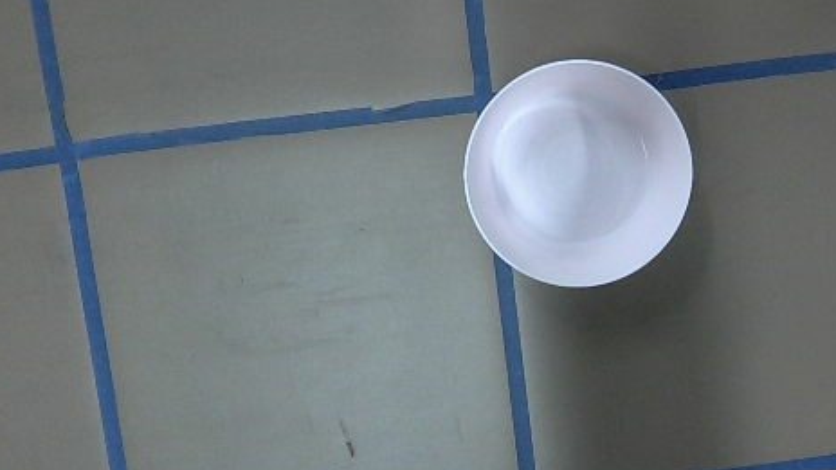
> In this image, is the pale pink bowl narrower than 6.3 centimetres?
no
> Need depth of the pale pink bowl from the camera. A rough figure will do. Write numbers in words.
forty-eight centimetres
